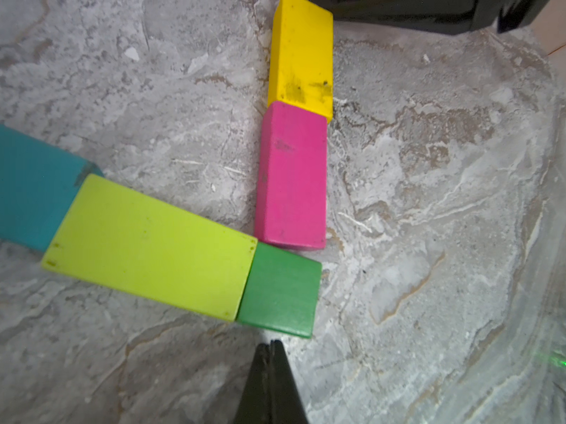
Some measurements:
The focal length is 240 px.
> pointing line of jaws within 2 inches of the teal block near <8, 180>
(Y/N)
N
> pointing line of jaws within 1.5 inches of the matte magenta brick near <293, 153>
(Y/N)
N
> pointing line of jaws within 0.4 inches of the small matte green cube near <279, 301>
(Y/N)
N
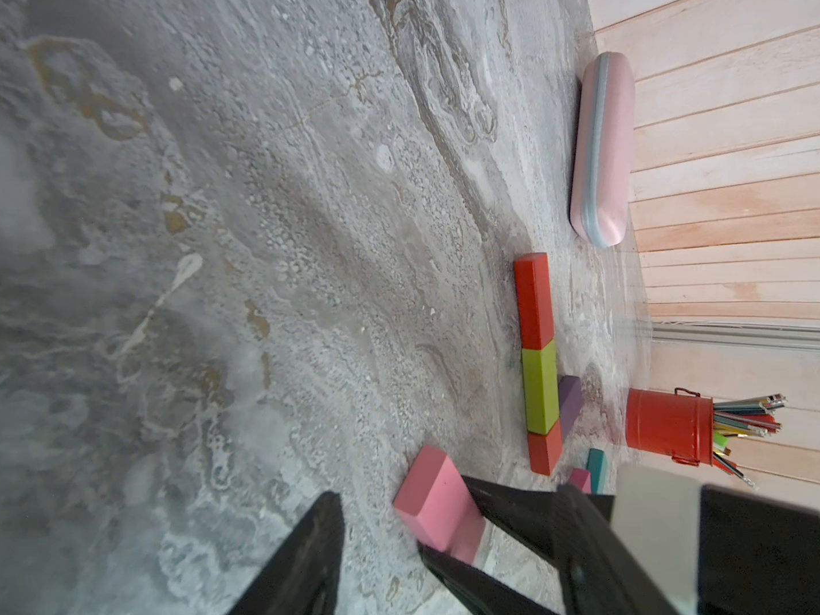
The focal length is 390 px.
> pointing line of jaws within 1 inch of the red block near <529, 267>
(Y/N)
N
